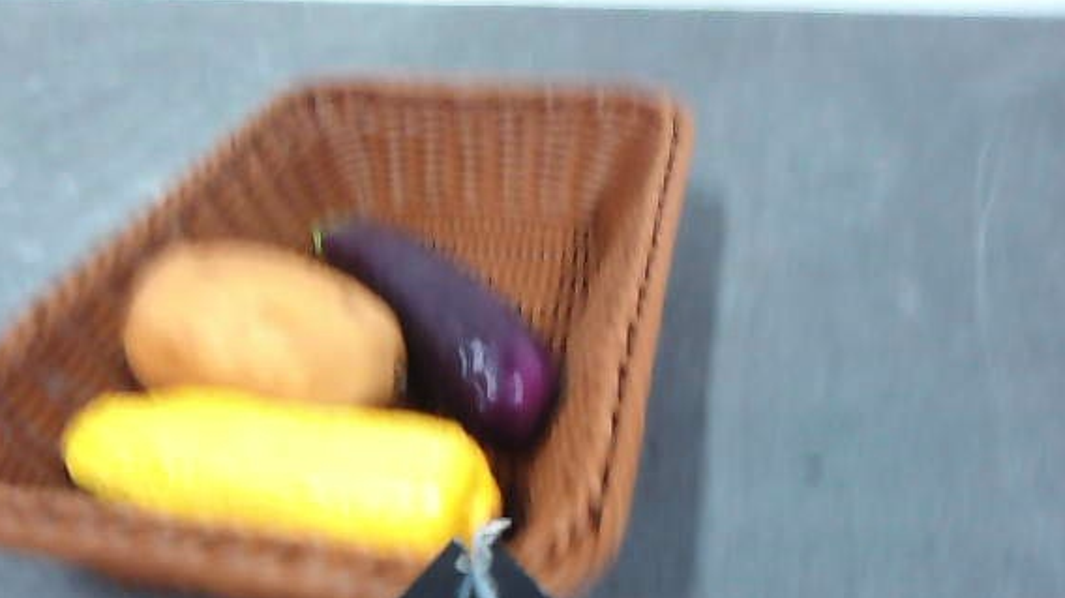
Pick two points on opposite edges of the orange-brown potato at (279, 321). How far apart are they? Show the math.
True size ≈ 8.7 cm
Edges: (124, 308), (400, 332)
Size in the image = √((400 − 124)² + (332 − 308)²) = 277 px
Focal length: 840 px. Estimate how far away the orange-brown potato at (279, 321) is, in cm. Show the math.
Distance from the camera = focal length × true size ÷ size in the image = 840 × 8.7 ÷ 277 = 26.4 cm
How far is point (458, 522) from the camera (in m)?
0.215
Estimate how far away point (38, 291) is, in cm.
38.8
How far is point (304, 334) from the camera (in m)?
0.251
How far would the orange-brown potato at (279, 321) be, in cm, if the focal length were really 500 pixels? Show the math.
Distance from the camera = focal length × true size ÷ size in the image = 500 × 8.7 ÷ 277 = 15.7 cm
